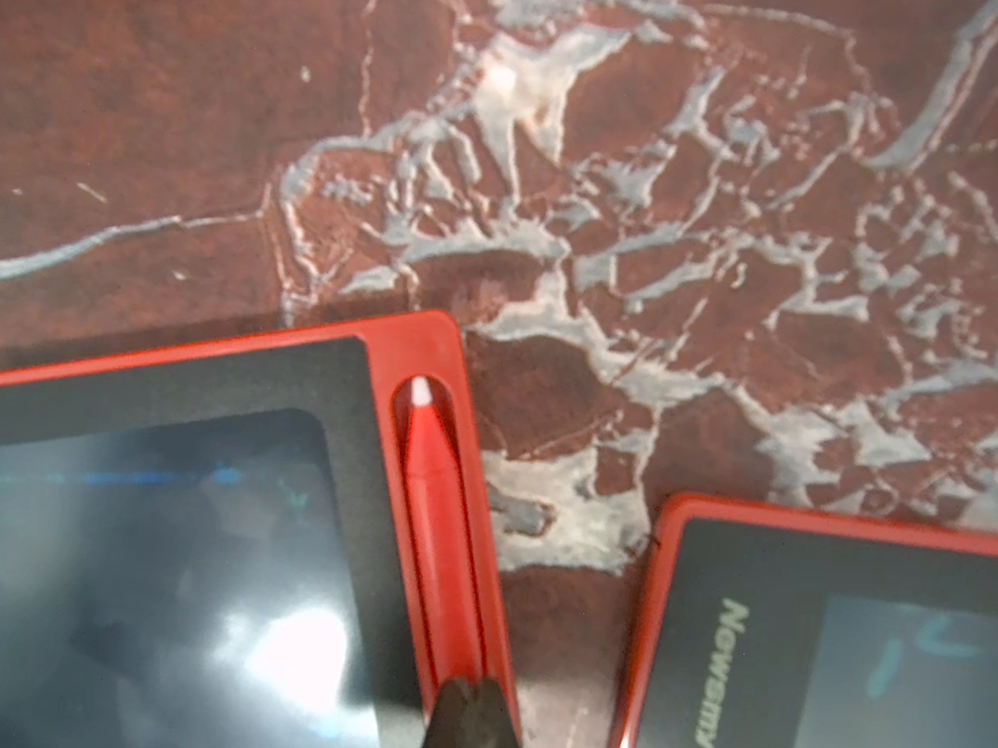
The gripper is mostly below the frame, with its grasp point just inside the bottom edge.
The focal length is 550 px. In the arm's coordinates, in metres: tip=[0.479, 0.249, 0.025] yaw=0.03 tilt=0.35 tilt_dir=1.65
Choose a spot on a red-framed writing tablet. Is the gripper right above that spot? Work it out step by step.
Red-framed writing tablet: pixel (31, 608)
Spot straight below the gripper: (469, 691)
Gap right in the image ~ -0.079 m
Gap up in the image ~ 0.012 m
Image right, in the arm's axes = (cos(yaw), sin(yaw)) = (cos(0.03), sin(0.03)) = (1.000, 0.030)
Image up, in the arm's axes = (-sin(yaw), cos(yaw)) = (-0.030, 1.000)
Move = gap right * image right + gap up * image up = -0.079 * (1.000, 0.030) + 0.012 * (-0.030, 1.000) = (-0.079, 0.010) m
New position = tip + move = (0.479, 0.249) + (-0.079, 0.010) = (0.400, 0.259) m
Length of the move = sqrt((-0.079)**2 + 0.010**2) = 0.080 m
Lined up (within 0.02 m)? 0.080 >= 0.02, so no
